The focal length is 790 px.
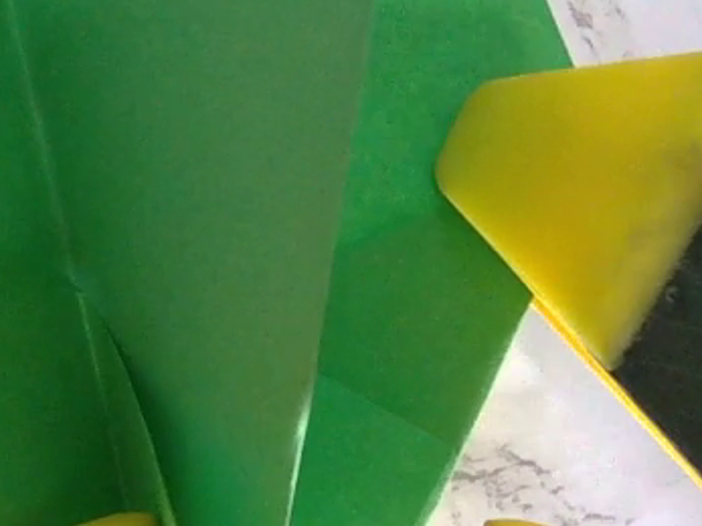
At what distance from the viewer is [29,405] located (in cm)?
8.5

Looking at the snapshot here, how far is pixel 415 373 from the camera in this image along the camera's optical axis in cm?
10.0

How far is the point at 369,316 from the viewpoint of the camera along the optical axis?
9.9 centimetres

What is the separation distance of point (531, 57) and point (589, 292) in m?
0.041

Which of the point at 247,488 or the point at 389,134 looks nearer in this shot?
the point at 247,488

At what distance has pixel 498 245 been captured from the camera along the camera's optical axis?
94 millimetres

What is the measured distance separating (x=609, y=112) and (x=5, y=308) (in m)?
0.069

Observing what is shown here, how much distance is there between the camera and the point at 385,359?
99 mm

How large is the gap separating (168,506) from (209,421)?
15 mm

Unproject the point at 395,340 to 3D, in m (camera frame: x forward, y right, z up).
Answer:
(0.100, 0.006, -0.010)

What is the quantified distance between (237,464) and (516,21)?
0.222ft

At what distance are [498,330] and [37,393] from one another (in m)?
0.058

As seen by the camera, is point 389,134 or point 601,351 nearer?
point 601,351

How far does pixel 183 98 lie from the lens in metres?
0.073

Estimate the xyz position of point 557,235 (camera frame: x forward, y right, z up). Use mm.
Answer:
(88, 23, 3)

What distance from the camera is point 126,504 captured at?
3.60 inches

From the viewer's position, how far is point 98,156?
8.1cm

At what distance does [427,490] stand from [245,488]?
0.029 m

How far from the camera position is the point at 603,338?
0.081 meters

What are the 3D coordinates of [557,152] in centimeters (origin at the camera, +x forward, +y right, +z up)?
(9.1, 2.3, 1.2)

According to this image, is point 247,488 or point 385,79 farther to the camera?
point 385,79
